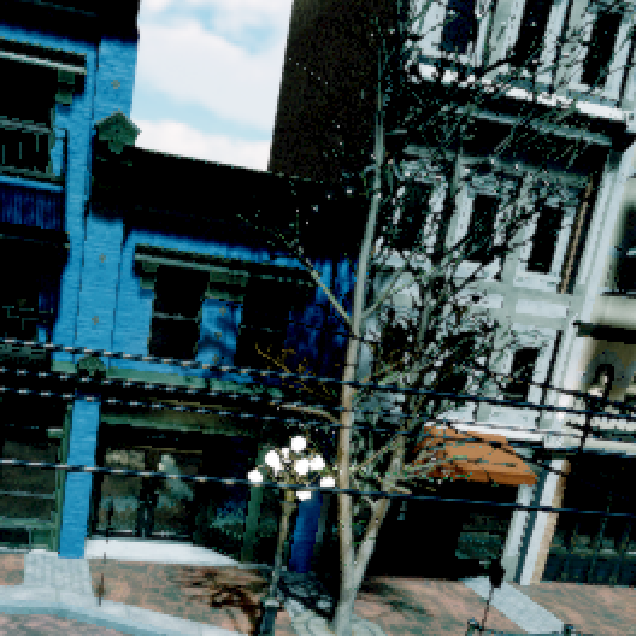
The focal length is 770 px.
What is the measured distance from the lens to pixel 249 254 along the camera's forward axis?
52.1 ft

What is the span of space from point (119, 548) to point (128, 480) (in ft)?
4.93

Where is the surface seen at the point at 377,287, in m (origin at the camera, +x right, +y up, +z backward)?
(1.12, 0.50, -16.91)

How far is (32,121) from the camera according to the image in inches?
514

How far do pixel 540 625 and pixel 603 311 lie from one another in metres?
7.27

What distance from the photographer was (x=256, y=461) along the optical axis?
16.0 metres

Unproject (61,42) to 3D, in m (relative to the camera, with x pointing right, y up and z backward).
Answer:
(-4.64, 4.75, -14.48)

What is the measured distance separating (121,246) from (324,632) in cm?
823

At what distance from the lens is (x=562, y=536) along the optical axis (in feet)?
63.0

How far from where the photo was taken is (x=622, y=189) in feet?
61.2

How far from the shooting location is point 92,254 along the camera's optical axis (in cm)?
1461

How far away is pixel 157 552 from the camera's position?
15798mm

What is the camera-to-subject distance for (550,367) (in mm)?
18542

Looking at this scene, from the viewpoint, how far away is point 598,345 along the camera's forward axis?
62.5 feet

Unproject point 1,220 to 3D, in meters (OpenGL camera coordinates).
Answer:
(-5.89, 1.77, -14.26)

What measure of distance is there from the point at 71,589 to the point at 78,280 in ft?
19.3

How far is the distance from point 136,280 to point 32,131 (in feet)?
10.5

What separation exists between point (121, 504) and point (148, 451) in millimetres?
1348
